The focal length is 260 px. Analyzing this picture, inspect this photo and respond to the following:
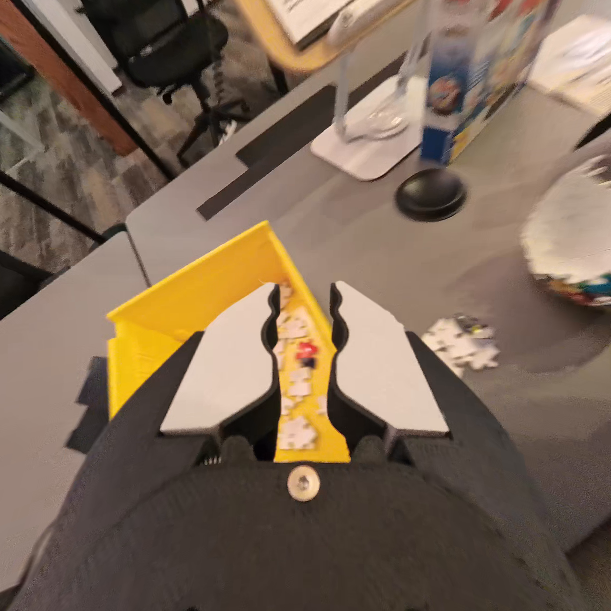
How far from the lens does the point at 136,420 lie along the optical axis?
0.064 meters

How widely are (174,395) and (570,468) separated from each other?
31.2cm

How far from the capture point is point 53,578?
41mm

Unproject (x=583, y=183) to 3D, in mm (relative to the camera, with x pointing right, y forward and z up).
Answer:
(262, 242, 115)

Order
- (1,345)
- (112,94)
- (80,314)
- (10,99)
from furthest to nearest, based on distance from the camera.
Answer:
(10,99) → (112,94) → (1,345) → (80,314)

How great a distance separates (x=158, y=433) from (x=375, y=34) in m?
0.834

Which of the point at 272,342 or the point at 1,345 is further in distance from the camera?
the point at 1,345

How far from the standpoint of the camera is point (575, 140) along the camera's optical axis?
12.98 inches

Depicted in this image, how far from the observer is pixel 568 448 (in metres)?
0.217

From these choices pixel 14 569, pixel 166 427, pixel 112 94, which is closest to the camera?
pixel 166 427

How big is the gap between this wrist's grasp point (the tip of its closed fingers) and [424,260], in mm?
239

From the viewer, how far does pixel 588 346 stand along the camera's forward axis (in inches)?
9.48

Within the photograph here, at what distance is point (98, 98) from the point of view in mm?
1370

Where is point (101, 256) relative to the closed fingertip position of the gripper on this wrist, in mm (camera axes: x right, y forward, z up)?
(-429, 395, 92)

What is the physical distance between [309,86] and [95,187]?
2.395 metres

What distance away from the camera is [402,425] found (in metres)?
0.063

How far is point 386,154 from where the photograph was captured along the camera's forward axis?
41.0 cm

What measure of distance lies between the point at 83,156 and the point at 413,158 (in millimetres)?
3299

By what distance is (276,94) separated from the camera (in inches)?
75.26

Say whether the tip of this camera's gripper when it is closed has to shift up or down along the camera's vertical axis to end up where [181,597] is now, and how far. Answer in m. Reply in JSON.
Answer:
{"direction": "down", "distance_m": 0.052}

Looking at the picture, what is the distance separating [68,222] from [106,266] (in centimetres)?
127.1

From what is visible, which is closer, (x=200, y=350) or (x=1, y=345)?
(x=200, y=350)

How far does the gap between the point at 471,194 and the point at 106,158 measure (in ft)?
9.921

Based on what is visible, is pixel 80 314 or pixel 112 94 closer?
pixel 80 314

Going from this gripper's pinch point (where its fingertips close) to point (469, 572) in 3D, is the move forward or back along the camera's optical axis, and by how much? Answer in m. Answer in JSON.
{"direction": "back", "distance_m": 0.104}

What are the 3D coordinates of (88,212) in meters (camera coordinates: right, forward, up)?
(-1.690, 1.998, 0.723)

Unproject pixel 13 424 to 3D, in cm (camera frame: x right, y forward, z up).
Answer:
(-47.8, 42.0, -19.5)
